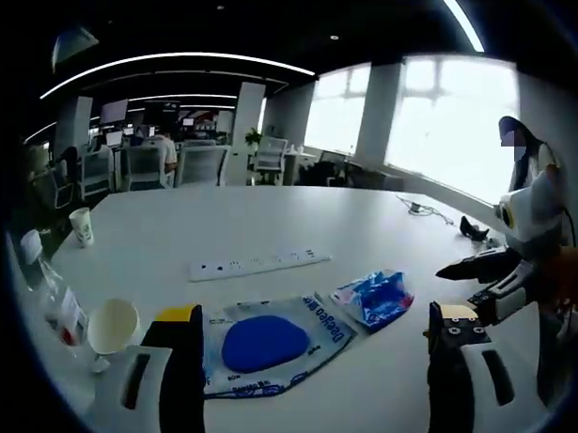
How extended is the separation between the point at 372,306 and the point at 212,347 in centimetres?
23.9

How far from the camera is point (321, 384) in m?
0.165

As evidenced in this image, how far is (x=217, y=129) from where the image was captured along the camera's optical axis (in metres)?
5.406

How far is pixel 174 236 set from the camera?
0.426m

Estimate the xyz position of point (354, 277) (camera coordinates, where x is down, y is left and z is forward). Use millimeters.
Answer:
(122, -130, 368)

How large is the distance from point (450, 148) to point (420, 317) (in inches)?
88.64

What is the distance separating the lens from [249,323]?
230 millimetres

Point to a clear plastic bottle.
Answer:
(46, 286)

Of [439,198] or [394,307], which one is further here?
[439,198]

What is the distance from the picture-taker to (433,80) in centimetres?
156.4

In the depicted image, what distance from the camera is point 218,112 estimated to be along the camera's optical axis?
523.5cm

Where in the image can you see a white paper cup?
[113, 326]

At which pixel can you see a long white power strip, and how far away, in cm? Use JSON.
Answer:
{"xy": [258, 263], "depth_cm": 38.2}

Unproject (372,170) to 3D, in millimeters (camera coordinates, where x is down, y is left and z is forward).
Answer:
(-580, -1026, 2267)

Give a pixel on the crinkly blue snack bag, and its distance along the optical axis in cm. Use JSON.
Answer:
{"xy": [376, 296], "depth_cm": 28.3}

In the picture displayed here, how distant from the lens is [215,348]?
0.611 ft

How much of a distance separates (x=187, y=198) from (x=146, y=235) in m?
0.288

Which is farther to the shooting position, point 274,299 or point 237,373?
point 274,299

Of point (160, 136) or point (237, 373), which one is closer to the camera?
point (237, 373)

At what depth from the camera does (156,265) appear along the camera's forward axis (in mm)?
318

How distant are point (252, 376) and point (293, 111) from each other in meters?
5.311
